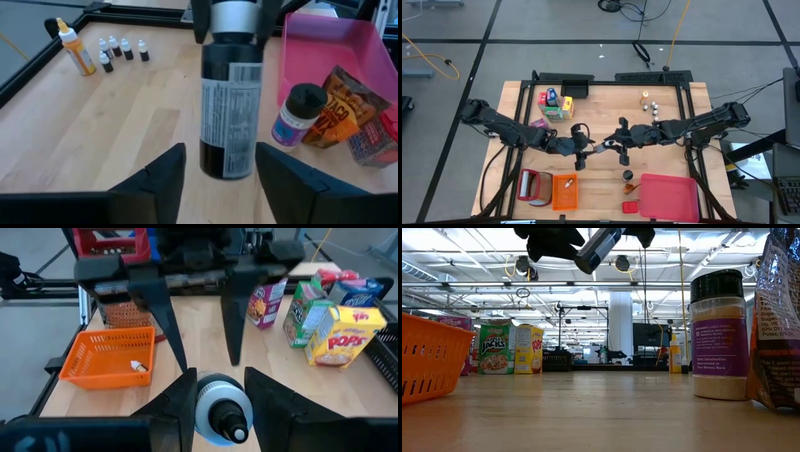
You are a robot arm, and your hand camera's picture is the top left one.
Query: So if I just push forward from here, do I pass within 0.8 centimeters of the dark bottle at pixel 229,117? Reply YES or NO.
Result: NO
